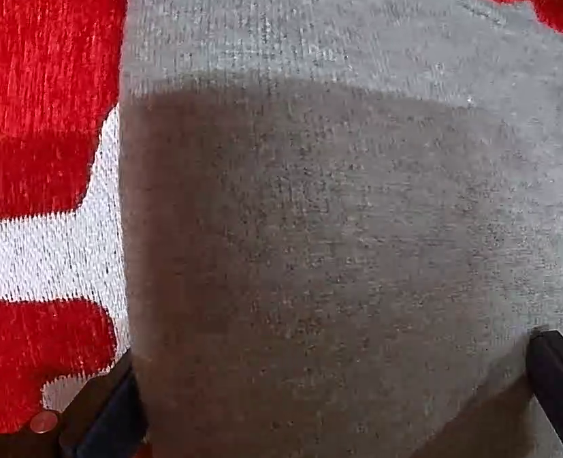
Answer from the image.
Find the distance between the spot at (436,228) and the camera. That's 110 mm.
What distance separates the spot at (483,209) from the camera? I'd say 117 mm.
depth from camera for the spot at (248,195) The depth is 97 mm.
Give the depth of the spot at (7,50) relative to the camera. The spot at (7,50) sits about 117 mm away.
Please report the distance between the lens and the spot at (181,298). The camera is 93 mm from the spot at (181,298).
